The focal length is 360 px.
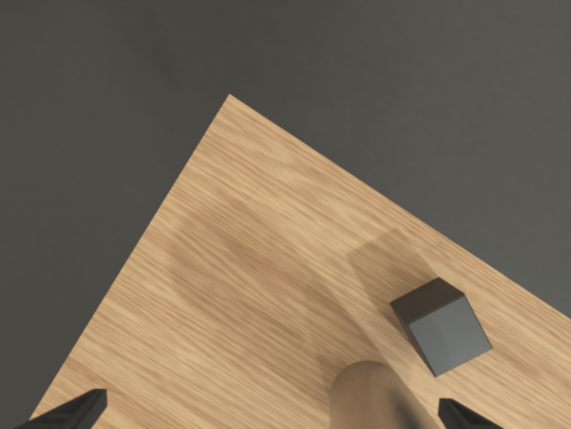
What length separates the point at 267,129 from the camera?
0.25 metres

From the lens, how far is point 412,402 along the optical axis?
0.679 ft

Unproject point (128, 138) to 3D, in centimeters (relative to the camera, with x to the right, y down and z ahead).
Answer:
(-11.0, -5.3, 24.9)

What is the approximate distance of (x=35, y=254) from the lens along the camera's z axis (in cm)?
25.8

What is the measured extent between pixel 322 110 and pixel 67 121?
17.9 centimetres

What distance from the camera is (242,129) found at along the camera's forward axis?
247 millimetres

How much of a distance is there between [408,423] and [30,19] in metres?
0.34

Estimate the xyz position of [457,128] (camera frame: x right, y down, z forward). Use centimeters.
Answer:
(11.9, -5.9, 24.5)

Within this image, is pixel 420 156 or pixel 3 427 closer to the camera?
pixel 420 156

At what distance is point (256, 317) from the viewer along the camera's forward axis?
259 millimetres

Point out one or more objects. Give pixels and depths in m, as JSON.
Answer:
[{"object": "block", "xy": [441, 326], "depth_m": 0.216}]

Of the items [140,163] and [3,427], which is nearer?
[140,163]

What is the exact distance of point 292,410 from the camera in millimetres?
265

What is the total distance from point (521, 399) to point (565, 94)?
0.716 ft

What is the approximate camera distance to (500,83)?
24.1 centimetres

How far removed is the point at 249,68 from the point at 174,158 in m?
0.08

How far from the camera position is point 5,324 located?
26.4 centimetres
